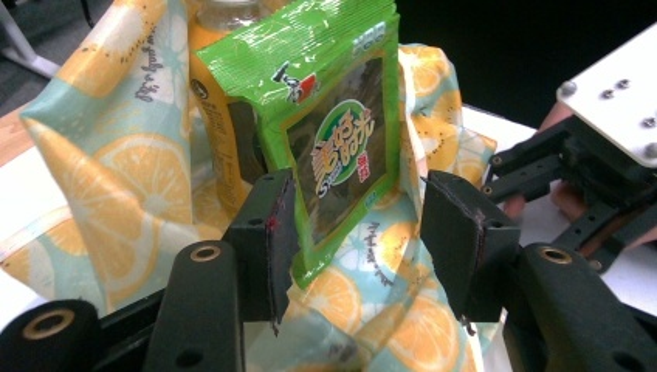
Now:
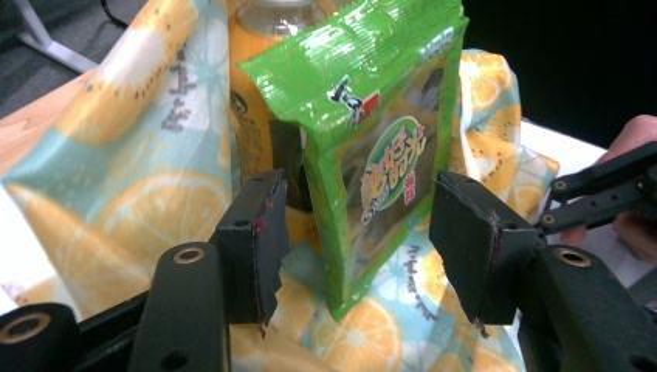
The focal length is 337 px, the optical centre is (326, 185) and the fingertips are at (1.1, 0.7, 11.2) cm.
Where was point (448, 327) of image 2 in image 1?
[402, 291]
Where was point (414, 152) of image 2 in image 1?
[363, 133]
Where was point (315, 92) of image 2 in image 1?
[259, 74]
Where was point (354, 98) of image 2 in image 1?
[293, 79]
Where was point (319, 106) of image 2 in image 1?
[263, 85]
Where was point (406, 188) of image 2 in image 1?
[360, 166]
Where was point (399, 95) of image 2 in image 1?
[339, 79]
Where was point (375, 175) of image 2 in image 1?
[326, 151]
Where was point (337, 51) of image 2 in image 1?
[279, 42]
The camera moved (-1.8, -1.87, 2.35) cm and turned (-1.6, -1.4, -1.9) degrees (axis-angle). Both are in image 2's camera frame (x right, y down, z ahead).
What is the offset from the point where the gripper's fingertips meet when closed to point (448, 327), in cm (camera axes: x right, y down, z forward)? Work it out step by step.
Same point in image 1: (402, 291)
Lens distortion: small
Without the rotation = (402, 291) rotated by (1.6, 1.4, 1.9) degrees = (407, 284)
Parallax in y = 284 - 327 = -43 px
Pixels from centre = 284 - 185 = 99 px
Depth = (focal length * move down - pixels from centre * move ahead) / parallax = (337 * (-1.87) - 99 * 2.35) / (-43) = (-630.19 - 232.65) / (-43) = -862.84 / (-43) = 20.1 cm
Right of the camera = (x - centre x) * depth / focal length = (448 - 326) * 20.1 / 337 = 7.3 cm
Down from the camera = (y - centre y) * depth / focal length = (327 - 185) * 20.1 / 337 = 8.5 cm
From the fingertips = (right, down, depth) - fingertips = (7.3, 8.5, 20.1) - (1.1, 0.7, 11.2) = (6.2, 7.8, 8.9) cm
Would closing now pinch that exact spot? no
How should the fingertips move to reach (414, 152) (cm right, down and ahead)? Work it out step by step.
Same point in image 1: (363, 133)
Lens distortion: small
Without the rotation = (363, 133) rotated by (1.6, 1.4, 1.9) degrees = (373, 125)
Parallax in x = 373 - 414 = -41 px
Pixels from centre = 373 - 326 = 47 px
Depth = (focal length * move right - pixels from centre * move ahead) / parallax = (337 * (-1.8) - 47 * 2.35) / (-41) = (-606.6 - 110.45) / (-41) = -717.05 / (-41) = 17.5 cm
Right of the camera = (x - centre x) * depth / focal length = (414 - 326) * 17.5 / 337 = 4.6 cm
Down from the camera = (y - centre y) * depth / focal length = (152 - 185) * 17.5 / 337 = -1.7 cm
From the fingertips = (right, down, depth) - fingertips = (4.6, -1.7, 17.5) - (1.1, 0.7, 11.2) = (3.5, -2.4, 6.3) cm
Would closing now pinch that exact spot? no
